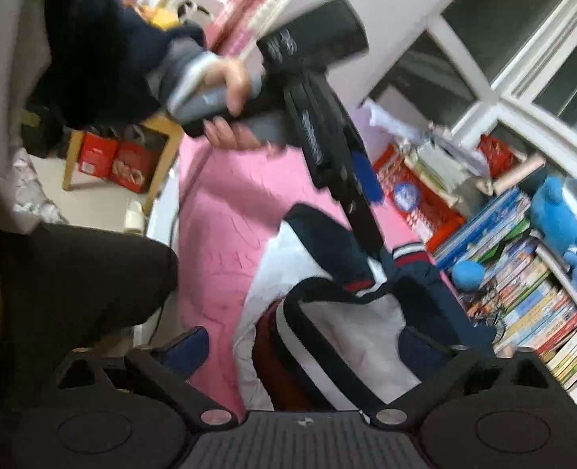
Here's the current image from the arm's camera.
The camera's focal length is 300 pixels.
The surface at x=372, y=133 from the surface at x=414, y=201, distance?
A) 9.9 inches B) 15.4 inches
A) 9.9 inches
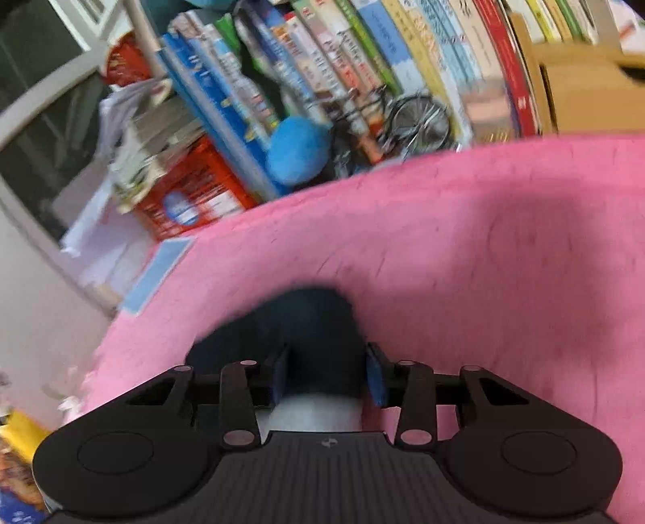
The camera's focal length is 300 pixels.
The surface at x=416, y=126 from the surface at x=253, y=106, distance?
A) 3.5 inches B) 0.8 inches C) 7.2 inches D) 1.7 inches
C) 7.2 inches
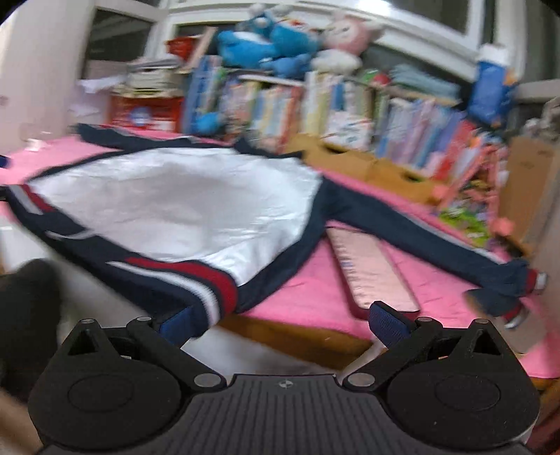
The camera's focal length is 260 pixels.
The surface at x=371, y=187 from the surface at x=169, y=422, distance?
A) 15.3 inches B) 4.9 inches C) 27.2 inches D) 8.7 inches
C) 27.2 inches
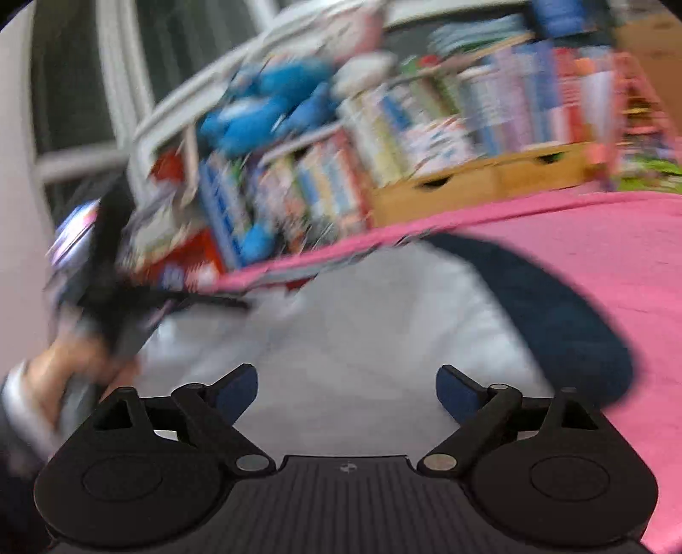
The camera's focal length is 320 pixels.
The surface at x=502, y=153 from the surface at x=297, y=134, distance?
A) 136.2 inches B) 32.9 inches C) 16.2 inches D) 66.9 inches
C) 16.2 inches
